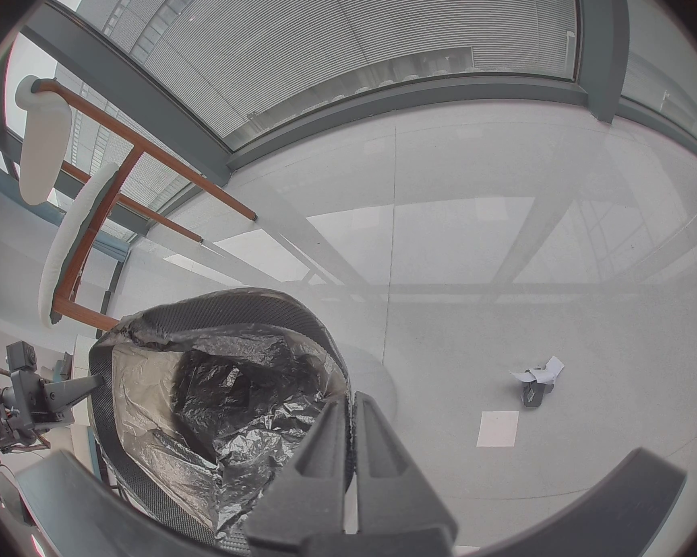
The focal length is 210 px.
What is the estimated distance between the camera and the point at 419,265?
1.102ft

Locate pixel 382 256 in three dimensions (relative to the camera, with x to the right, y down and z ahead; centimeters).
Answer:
(6.0, -3.8, 36.6)

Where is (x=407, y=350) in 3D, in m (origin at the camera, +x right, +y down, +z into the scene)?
(0.091, 0.110, 0.303)

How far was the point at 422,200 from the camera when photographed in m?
0.37

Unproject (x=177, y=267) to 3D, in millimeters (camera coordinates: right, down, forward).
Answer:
(-701, -53, 715)

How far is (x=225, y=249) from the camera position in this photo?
0.58m

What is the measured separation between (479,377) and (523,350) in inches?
3.03

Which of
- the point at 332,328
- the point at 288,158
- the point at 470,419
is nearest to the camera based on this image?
the point at 470,419

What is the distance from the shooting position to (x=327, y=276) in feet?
1.30

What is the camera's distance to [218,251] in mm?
595

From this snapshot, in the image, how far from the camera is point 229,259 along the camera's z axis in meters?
0.56

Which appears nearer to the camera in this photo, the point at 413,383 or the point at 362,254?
the point at 413,383

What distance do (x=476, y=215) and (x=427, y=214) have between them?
0.286 feet

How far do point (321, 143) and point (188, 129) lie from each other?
0.53 meters

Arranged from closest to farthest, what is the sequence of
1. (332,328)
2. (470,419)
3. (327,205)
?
(470,419) < (332,328) < (327,205)

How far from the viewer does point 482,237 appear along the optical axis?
30.8 cm

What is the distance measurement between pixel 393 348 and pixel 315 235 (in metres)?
0.28

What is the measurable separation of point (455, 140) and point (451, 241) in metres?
0.27

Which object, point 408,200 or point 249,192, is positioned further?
point 249,192

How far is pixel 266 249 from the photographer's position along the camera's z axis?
494 millimetres

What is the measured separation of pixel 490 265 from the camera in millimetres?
292

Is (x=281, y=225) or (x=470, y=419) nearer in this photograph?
(x=470, y=419)

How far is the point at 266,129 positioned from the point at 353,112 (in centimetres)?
34.6
